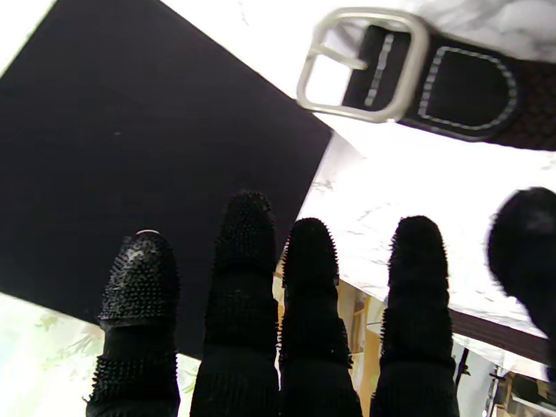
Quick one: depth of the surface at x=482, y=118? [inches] 5.0 in
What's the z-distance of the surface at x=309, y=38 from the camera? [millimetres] 163 mm
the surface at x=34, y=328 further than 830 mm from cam no
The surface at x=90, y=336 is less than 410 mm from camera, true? no
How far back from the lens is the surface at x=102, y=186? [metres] 0.162 m
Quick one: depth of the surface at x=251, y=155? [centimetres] 19.3 cm
